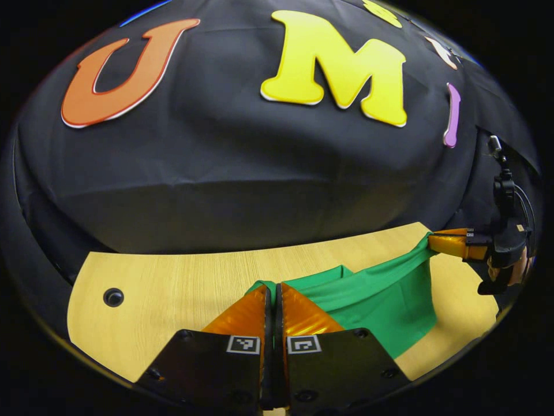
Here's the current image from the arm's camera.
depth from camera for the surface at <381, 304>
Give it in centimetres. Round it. 24 cm
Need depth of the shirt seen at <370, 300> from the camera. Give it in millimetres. 247 mm
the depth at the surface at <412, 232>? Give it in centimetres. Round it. 49 cm
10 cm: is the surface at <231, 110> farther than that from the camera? yes
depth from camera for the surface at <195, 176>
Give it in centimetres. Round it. 28 cm
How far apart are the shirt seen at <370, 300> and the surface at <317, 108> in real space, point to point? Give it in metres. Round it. 0.38 m
